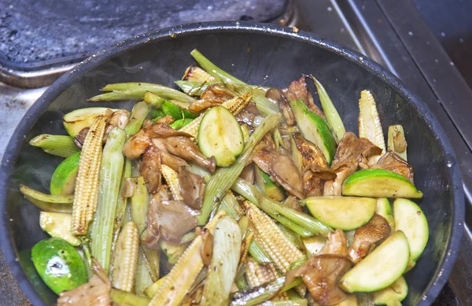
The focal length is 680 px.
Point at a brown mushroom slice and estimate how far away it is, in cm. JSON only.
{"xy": [188, 152], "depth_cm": 42.0}
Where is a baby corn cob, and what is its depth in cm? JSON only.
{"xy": [87, 177], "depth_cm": 41.1}
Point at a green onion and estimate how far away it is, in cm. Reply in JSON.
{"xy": [108, 198], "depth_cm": 41.0}
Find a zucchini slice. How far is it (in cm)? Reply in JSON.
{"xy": [379, 185], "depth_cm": 42.1}
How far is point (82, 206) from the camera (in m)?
0.403
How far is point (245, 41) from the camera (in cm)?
48.6
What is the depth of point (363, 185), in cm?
42.0
